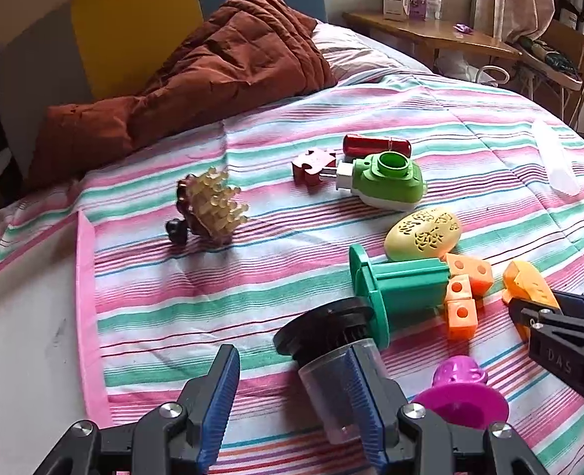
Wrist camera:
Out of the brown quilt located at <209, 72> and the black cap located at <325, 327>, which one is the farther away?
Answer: brown quilt
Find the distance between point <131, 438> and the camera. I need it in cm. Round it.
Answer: 6
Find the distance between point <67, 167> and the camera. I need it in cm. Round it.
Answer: 34
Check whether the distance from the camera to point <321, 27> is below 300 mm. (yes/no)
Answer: No
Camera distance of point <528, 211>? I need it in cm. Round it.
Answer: 25
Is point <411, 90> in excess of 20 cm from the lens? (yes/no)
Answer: Yes
